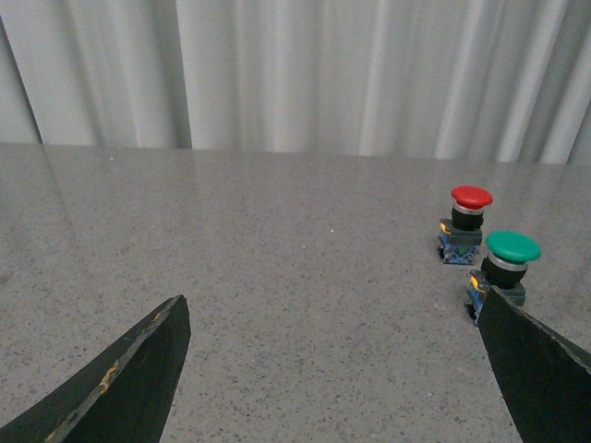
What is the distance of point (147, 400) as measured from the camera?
0.078 metres

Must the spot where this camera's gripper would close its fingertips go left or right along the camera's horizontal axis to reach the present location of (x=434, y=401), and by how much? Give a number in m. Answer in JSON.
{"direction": "right", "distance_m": 0.084}

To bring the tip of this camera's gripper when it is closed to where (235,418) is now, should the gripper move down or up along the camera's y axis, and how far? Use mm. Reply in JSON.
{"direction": "down", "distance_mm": 99}

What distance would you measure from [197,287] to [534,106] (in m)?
0.652

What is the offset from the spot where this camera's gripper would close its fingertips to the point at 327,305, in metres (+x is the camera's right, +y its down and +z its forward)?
(0.019, 0.048, 0.222)

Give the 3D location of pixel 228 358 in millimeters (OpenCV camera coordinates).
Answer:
(-49, 97, 272)

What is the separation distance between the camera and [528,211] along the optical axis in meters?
0.497

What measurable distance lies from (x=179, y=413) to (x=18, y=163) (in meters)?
0.618

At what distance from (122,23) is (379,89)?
436 millimetres

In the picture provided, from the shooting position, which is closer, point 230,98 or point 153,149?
point 230,98

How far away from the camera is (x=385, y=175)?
2.010ft

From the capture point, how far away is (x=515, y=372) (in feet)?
0.280

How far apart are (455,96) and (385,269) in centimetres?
41.1

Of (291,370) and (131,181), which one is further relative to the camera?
(131,181)

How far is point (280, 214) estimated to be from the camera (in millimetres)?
478

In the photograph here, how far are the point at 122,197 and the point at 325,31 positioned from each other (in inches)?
16.48

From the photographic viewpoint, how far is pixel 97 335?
11.44 inches

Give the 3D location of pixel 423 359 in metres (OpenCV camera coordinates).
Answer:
(0.095, 0.099, 0.273)

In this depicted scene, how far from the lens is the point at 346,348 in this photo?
0.282 metres

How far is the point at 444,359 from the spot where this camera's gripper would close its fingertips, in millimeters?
215

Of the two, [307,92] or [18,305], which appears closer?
[18,305]

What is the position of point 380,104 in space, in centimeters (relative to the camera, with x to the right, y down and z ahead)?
(14.9, -21.2, 63.8)

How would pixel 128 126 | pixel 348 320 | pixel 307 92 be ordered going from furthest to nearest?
pixel 128 126 → pixel 307 92 → pixel 348 320

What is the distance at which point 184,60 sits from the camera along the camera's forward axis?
2.027ft

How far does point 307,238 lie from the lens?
1.399 ft

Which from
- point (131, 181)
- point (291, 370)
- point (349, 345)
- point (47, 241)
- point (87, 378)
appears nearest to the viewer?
point (87, 378)

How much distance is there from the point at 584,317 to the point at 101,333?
40.7 centimetres
